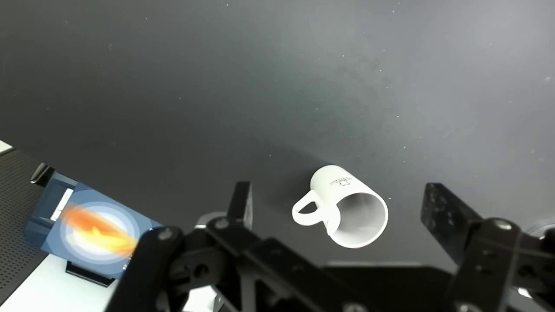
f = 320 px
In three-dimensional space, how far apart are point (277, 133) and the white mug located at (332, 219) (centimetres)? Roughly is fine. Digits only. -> 16
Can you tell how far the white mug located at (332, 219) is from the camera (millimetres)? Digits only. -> 415
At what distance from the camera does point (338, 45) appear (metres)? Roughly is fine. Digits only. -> 0.48
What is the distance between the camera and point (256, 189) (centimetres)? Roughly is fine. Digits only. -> 52
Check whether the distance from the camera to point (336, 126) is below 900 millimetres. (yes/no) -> Yes
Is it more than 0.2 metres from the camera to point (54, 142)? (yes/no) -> Yes
